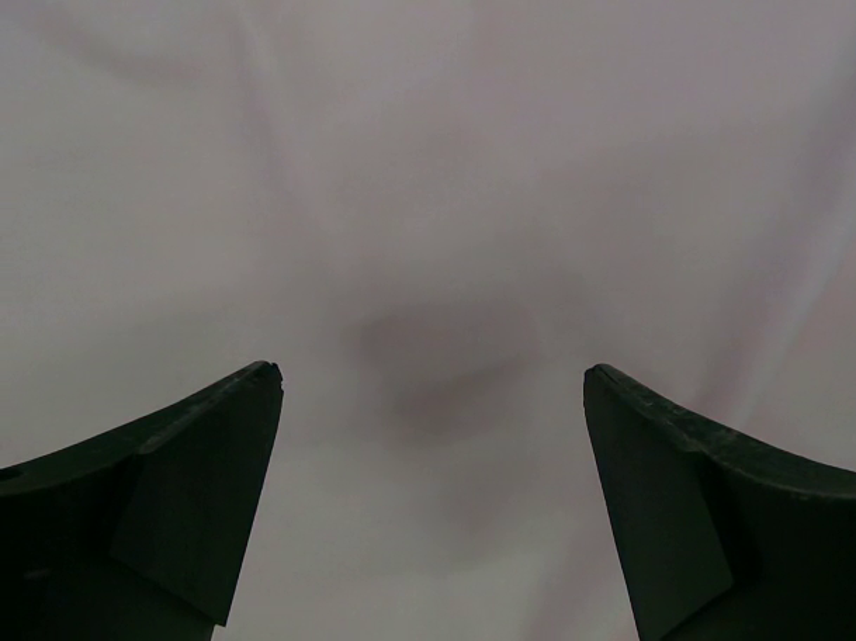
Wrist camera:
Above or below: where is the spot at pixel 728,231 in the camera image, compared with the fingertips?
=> above
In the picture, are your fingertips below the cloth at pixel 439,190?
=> yes
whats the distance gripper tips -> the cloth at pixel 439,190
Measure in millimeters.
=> 71 millimeters
